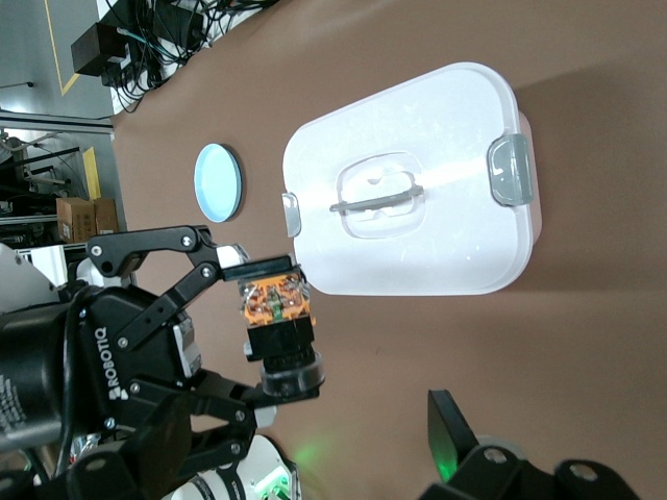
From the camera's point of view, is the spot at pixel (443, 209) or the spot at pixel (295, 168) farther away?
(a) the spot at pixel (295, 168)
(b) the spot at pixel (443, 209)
(a) the spot at pixel (295, 168)

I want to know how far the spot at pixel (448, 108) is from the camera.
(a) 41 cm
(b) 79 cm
(a) 41 cm

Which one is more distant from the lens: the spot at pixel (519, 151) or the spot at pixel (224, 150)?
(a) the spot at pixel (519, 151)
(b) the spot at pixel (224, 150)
(b) the spot at pixel (224, 150)

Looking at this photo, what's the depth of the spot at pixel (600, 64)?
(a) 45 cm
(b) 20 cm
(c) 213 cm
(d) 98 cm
(a) 45 cm

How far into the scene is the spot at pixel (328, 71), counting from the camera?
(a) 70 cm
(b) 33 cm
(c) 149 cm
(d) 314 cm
(a) 70 cm

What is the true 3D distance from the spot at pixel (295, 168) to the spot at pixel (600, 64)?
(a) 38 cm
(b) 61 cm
(a) 38 cm

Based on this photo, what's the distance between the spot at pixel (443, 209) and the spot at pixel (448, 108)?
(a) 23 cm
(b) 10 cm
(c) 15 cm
(b) 10 cm

